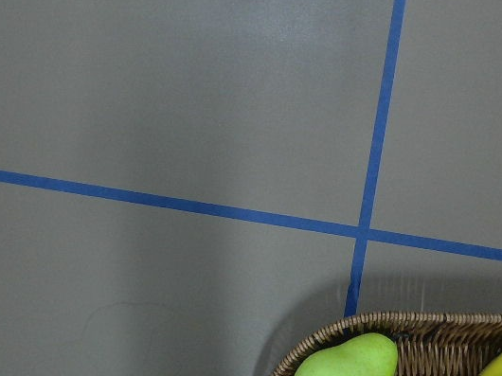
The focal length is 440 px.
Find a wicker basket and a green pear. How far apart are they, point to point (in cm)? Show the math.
Wicker basket: pixel (445, 349), depth ≈ 37.8 cm
Green pear: pixel (350, 373), depth ≈ 32.5 cm
Offset in the image plane ≈ 9.5 cm
Depth offset = 37.8 − 32.5 = 5.3 cm
Distance = √(offset in the image plane² + depth offset²) = √(9.5² + 5.3²) = 10.9 cm
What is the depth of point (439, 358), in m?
0.379
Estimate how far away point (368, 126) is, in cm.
38.5
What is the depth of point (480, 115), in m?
0.383
